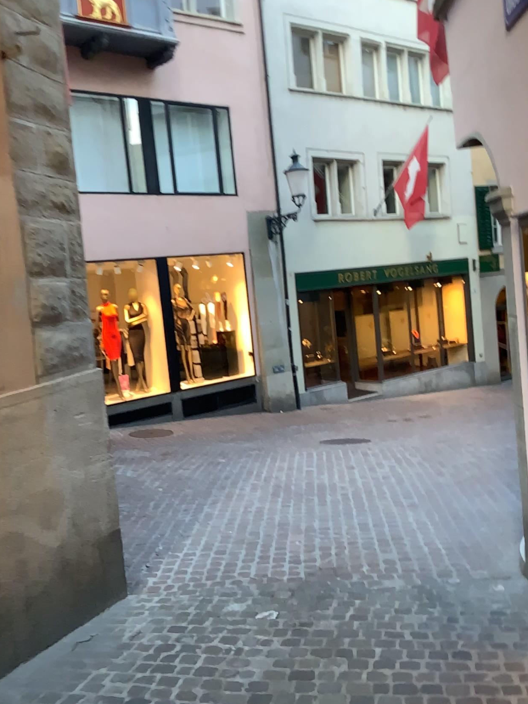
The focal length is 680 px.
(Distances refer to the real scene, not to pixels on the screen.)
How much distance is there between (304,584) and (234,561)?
619 millimetres

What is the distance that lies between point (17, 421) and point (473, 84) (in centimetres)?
326

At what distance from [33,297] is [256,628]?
2029 mm

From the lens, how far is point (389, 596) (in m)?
3.78

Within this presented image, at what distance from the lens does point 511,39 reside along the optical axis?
130 inches

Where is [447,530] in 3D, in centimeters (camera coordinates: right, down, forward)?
(130, 126, 490)

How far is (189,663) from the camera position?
3140 millimetres

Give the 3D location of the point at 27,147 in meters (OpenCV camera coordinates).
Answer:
(-1.22, -1.05, 3.43)

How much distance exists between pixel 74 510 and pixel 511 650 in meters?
2.27

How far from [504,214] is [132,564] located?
10.5 feet

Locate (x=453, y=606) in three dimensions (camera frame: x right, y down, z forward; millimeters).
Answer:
(989, 1325, 3602)

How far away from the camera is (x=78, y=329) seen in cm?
381

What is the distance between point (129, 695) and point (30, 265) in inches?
81.0

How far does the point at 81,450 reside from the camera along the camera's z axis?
3782 mm

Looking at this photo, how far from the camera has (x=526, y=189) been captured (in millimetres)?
3437

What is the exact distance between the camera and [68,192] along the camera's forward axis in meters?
3.78

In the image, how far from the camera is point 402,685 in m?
2.79

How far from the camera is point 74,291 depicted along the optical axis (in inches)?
151
